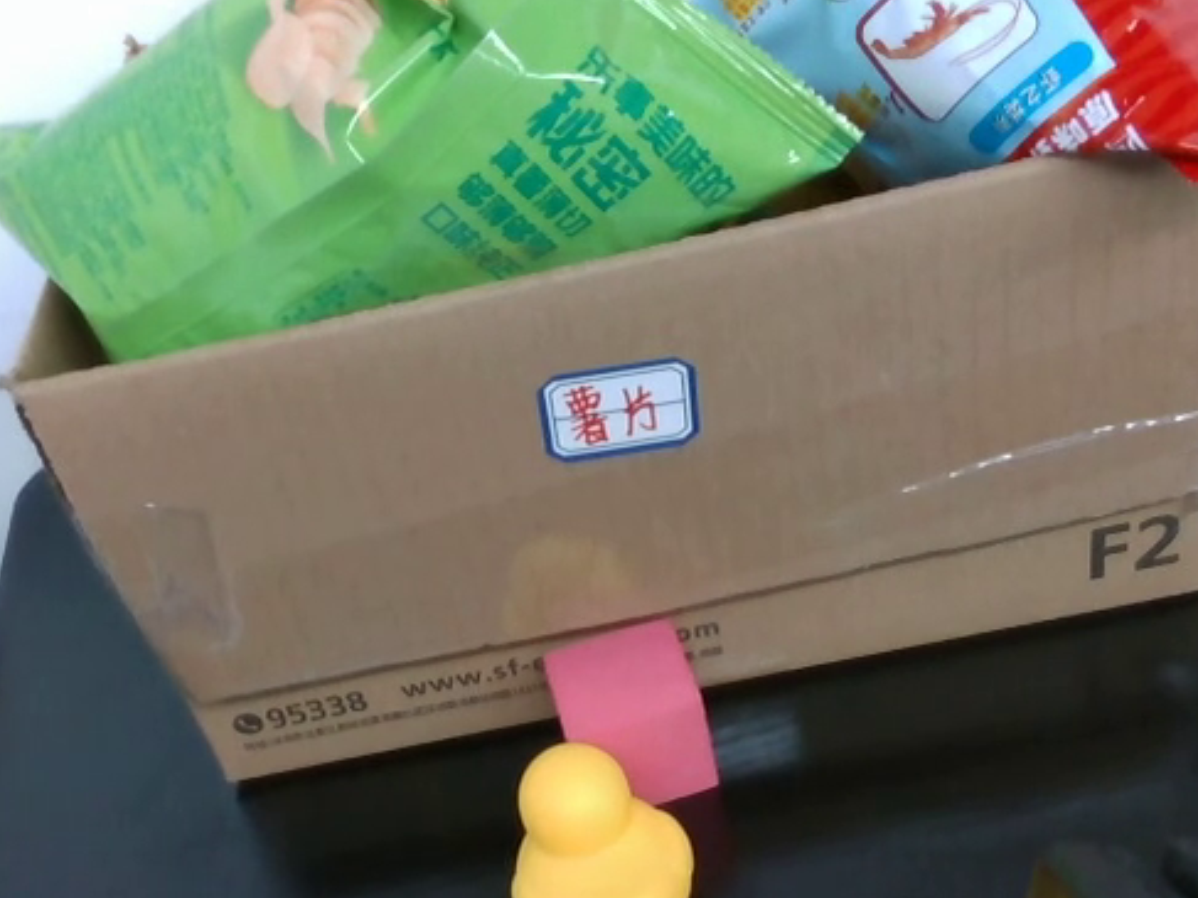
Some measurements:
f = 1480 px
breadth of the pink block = 0.04 m
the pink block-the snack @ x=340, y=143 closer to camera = The snack
